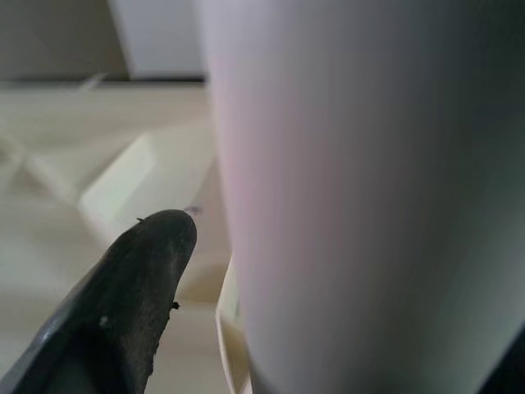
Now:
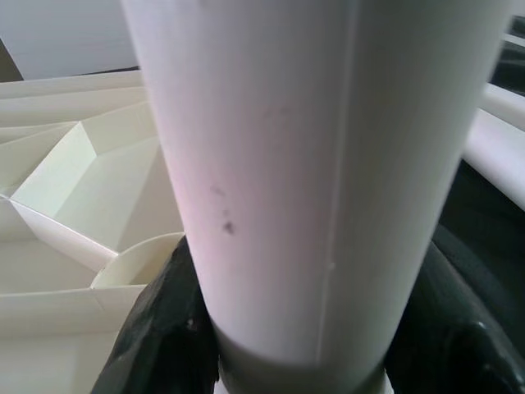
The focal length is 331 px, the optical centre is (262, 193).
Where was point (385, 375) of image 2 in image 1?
out of view
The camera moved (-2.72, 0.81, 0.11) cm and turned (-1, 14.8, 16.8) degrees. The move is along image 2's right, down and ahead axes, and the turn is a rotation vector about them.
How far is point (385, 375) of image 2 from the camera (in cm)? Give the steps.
Match in image 1: out of view, so can't triangulate
Depth by eye ≈ 6.6 cm
